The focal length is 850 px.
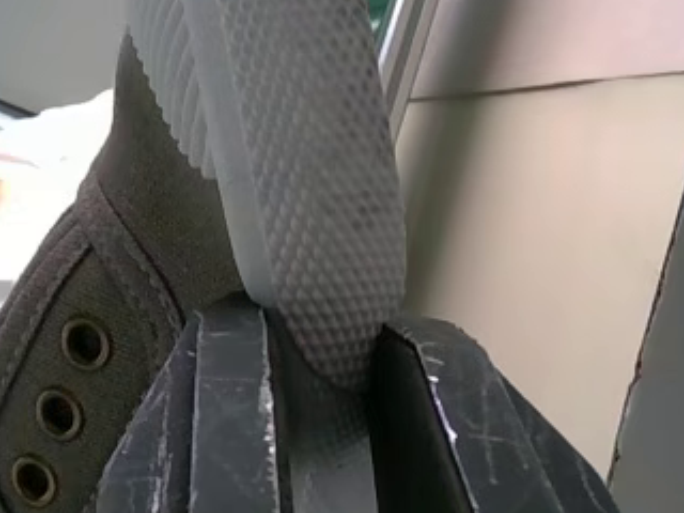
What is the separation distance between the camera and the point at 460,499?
65mm

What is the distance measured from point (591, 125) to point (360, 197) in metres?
0.304

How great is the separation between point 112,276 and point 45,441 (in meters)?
0.028

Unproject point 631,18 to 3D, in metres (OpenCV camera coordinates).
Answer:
(0.121, -0.100, 0.373)

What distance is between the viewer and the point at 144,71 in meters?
0.102

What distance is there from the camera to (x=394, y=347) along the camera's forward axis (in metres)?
0.085

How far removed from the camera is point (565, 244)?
357 millimetres

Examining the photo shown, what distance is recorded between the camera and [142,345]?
0.119m

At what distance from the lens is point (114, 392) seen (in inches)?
4.75

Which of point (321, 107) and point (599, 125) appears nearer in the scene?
point (321, 107)

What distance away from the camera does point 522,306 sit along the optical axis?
365mm

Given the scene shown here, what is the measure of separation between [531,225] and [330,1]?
0.305 metres

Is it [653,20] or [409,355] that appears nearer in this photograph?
[409,355]

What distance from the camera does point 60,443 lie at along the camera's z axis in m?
0.122

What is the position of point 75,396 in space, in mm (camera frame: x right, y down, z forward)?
(-39, 20, 120)

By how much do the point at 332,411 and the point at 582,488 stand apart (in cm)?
3.0

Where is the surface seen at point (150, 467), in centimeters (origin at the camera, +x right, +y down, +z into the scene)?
(-1.5, 1.6, 6.4)

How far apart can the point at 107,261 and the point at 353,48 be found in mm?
49

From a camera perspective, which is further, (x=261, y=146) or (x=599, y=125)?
(x=599, y=125)

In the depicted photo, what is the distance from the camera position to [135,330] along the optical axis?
11.8 centimetres

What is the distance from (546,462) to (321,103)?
4.1 centimetres
